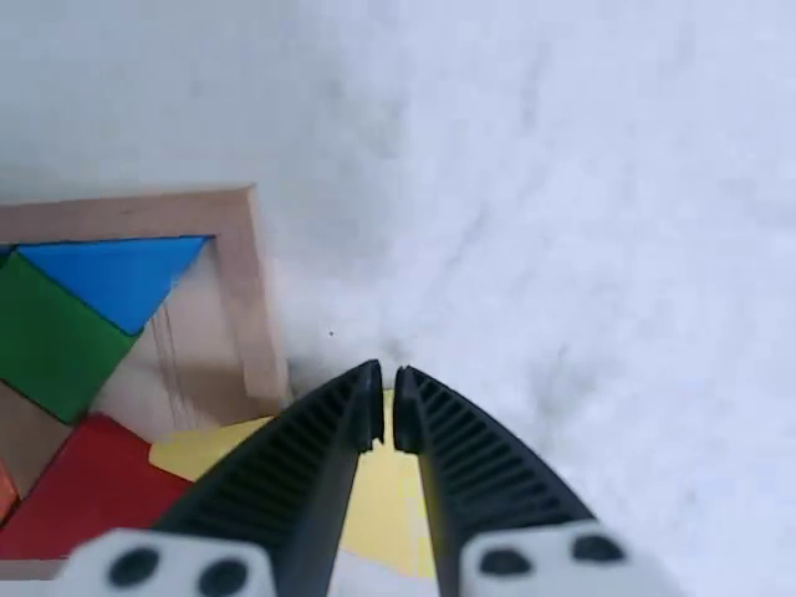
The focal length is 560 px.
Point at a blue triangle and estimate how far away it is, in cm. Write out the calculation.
Position in the image: (122, 279)
Endpoints: (111, 241), (115, 325)
Apparent span = sqrt((115 - 111)^2 + (325 - 241)^2) = 84 px
Actual span: about 2.3 cm
Distance = focal length * actual span / apparent span = 560 * 2.3 / 84 = 15.3 cm
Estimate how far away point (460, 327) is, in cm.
15.9
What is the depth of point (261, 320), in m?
0.156
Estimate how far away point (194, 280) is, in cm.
15.4
